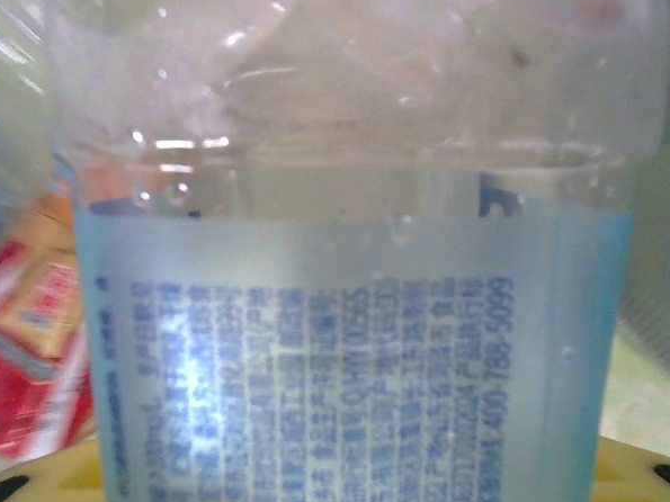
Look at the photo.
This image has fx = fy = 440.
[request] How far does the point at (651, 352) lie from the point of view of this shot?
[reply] Estimated at 18.4 centimetres.
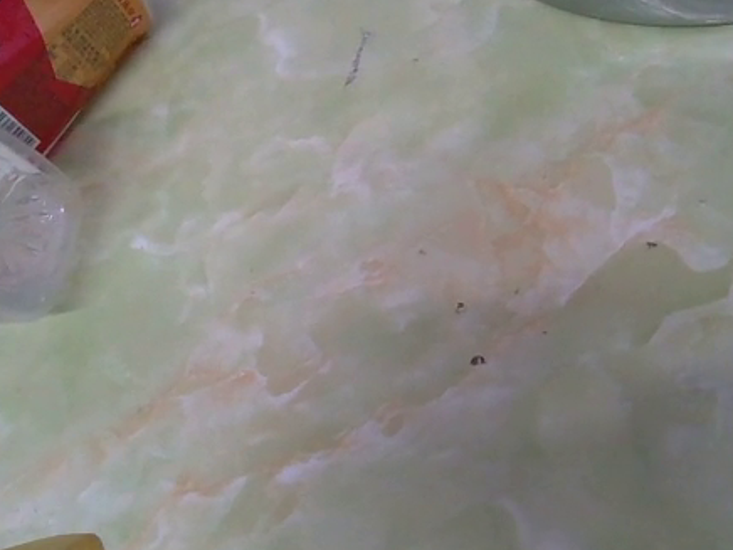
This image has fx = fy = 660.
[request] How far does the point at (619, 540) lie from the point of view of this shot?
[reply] Estimated at 15.5 centimetres.
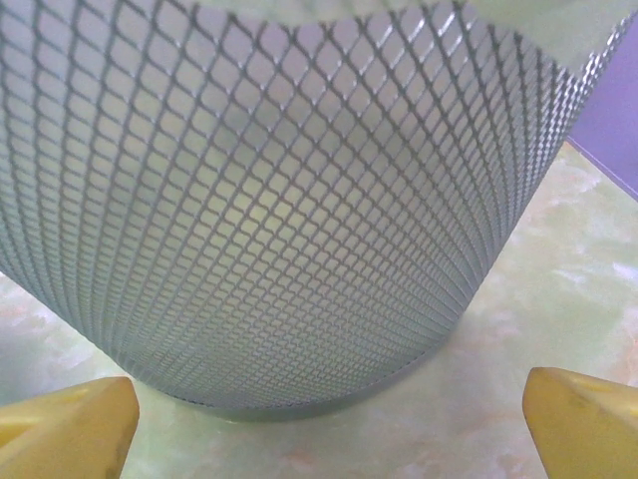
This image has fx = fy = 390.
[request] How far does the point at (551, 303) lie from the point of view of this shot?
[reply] Estimated at 18.7 centimetres.
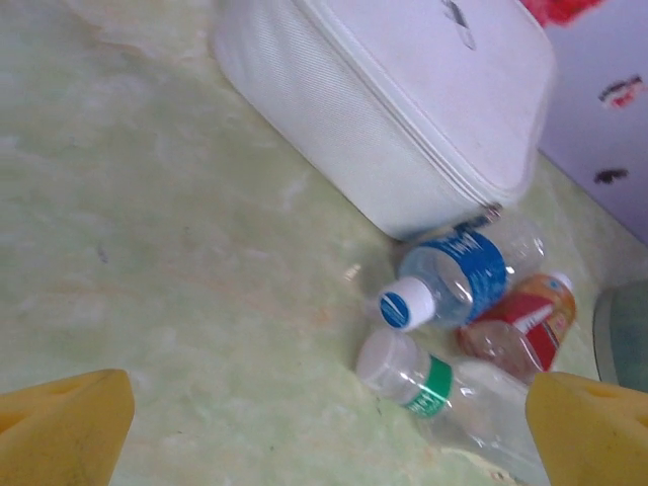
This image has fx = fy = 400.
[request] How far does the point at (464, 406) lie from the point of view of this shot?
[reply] Estimated at 24.0 centimetres.
